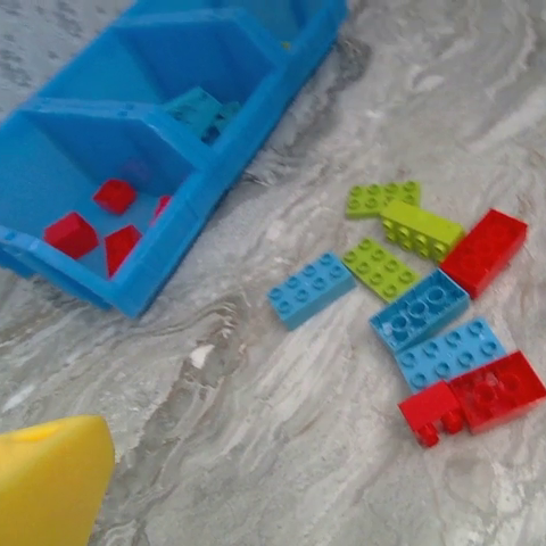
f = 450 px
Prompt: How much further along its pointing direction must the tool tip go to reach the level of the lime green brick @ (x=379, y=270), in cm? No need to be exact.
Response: 25 cm

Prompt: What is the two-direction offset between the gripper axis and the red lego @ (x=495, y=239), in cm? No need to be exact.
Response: right: 12 cm, down: 4 cm

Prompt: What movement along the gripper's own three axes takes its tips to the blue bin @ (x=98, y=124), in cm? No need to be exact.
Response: left: 22 cm, up: 2 cm, forward: 37 cm

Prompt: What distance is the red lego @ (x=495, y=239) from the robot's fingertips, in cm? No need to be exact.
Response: 26 cm

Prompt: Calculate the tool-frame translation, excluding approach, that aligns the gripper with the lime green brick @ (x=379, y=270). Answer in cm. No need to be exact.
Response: right: 4 cm, down: 8 cm

